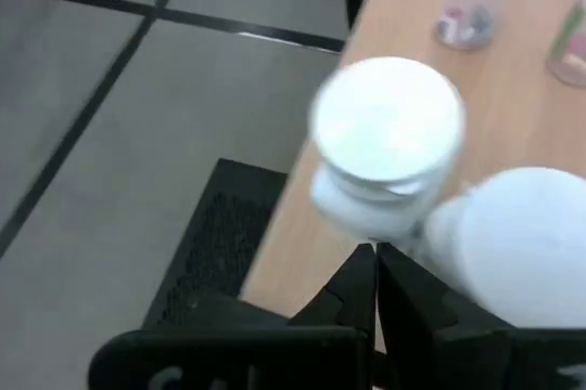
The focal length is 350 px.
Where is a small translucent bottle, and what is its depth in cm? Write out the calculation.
Pixel: (469, 21)
Opposite edges: (436, 24), (497, 24)
Apparent size = 497 − 436 = 61 px
Physical size ≈ 3.3 cm
Depth = focal length × physical size / apparent size = 350 × 3.3 / 61 = 18.9 cm
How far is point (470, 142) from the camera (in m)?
0.17
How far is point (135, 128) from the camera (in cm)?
138.3
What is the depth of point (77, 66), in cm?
154.1
